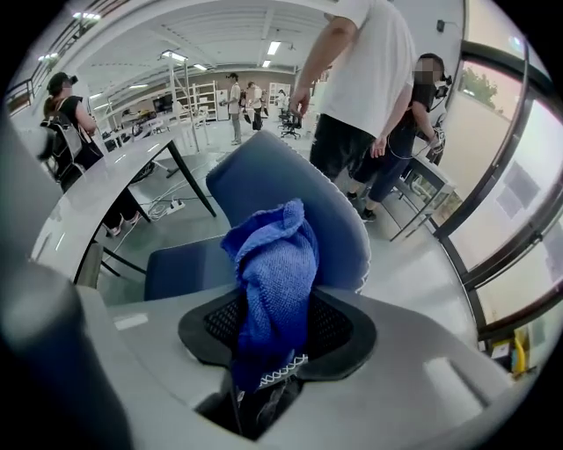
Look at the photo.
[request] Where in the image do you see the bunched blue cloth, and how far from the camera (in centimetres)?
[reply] <274, 264>, 7.7 cm
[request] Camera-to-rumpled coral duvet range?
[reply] No rumpled coral duvet in view.
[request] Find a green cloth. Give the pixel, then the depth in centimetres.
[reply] Not found.
